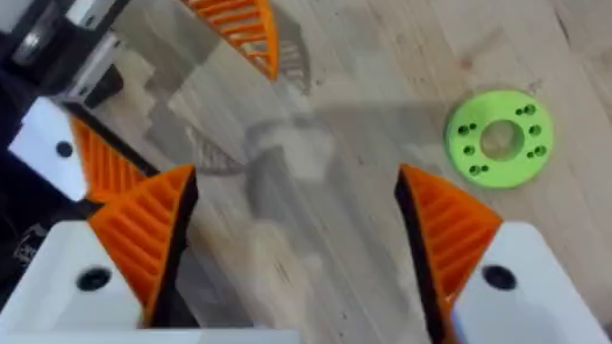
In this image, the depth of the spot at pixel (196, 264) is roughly forty-five centimetres.
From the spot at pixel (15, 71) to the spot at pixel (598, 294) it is fifty-two centimetres.
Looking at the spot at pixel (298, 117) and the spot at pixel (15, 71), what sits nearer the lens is the spot at pixel (15, 71).
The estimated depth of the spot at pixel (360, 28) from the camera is forty centimetres.
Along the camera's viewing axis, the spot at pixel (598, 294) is forty-three centimetres out.
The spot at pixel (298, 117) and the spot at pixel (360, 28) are ten centimetres apart.
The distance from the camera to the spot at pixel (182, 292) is forty-six centimetres.
